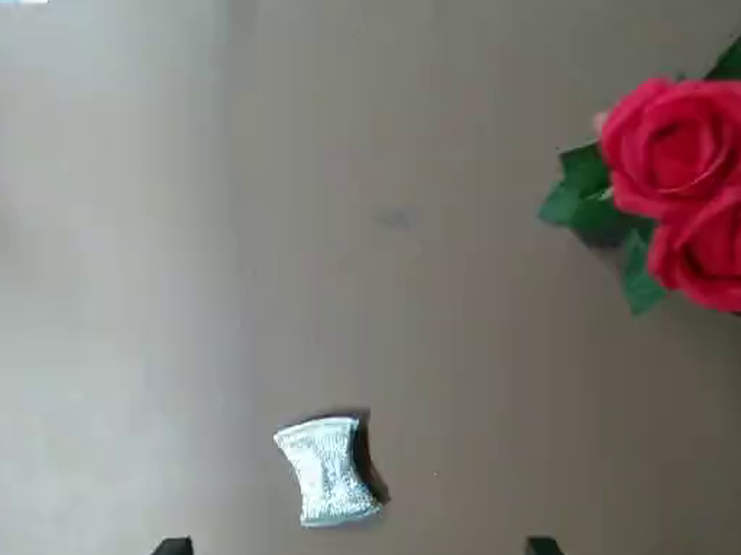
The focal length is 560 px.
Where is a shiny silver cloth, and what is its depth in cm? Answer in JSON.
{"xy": [317, 445], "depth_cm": 60.9}
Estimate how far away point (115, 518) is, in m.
0.640
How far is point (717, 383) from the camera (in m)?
0.612
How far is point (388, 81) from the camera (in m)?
0.585
